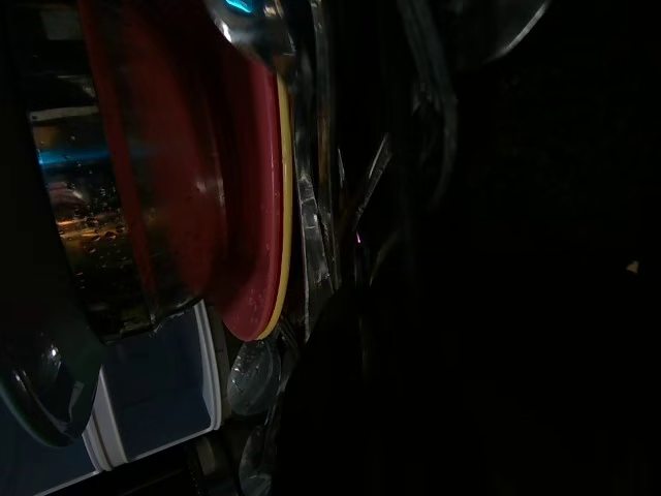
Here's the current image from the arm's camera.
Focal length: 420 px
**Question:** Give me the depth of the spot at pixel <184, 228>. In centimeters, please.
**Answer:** Roughly 15.5 cm.

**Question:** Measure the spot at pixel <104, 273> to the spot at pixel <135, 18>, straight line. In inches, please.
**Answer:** It comes to 3.5 in.

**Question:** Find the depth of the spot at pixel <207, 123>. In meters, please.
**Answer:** 0.156 m, roughly.

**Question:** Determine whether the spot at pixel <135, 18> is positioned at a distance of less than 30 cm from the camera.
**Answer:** yes

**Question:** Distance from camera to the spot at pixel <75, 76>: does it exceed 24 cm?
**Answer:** no

